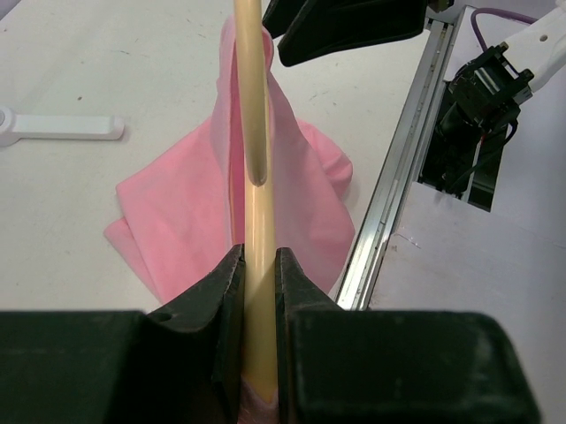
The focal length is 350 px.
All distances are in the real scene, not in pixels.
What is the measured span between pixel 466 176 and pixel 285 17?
0.418 meters

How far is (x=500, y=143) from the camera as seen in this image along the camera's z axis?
540mm

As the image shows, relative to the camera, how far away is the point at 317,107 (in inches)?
22.03

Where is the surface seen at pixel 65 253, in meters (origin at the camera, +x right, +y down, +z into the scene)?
(-0.282, 0.052, 0.459)

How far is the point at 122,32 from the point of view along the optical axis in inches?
23.60

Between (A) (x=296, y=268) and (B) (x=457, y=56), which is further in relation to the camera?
(B) (x=457, y=56)

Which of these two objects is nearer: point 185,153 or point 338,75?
point 185,153

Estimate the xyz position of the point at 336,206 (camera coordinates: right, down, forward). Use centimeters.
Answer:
(7.5, -1.1, 43.5)

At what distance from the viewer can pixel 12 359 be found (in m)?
0.032

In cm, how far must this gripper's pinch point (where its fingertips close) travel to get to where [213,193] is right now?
35.9

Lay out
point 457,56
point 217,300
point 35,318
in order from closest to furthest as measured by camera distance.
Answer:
point 35,318 < point 217,300 < point 457,56

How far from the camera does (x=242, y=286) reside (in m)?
0.113

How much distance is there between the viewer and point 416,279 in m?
0.466

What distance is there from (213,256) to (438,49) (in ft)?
1.785

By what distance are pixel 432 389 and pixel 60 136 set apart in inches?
23.55

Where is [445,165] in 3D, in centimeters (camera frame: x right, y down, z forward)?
(25.8, -7.6, 52.7)

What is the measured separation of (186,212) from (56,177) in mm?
199

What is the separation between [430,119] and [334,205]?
26.0 cm

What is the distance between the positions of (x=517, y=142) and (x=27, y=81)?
797mm

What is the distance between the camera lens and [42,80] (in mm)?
556

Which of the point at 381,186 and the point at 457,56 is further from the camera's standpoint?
the point at 457,56

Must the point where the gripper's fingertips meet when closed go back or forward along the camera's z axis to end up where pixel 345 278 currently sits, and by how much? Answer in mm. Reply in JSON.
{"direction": "forward", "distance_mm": 315}

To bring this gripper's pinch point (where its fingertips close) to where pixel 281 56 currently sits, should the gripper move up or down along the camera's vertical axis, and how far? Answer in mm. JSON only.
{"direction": "up", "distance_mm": 108}

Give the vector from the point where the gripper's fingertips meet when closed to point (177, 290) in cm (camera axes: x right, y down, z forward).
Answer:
(-12.3, 8.0, 29.9)

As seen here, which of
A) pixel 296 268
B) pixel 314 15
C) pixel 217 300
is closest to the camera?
pixel 217 300

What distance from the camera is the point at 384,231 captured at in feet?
1.609

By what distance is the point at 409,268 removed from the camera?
0.470 meters
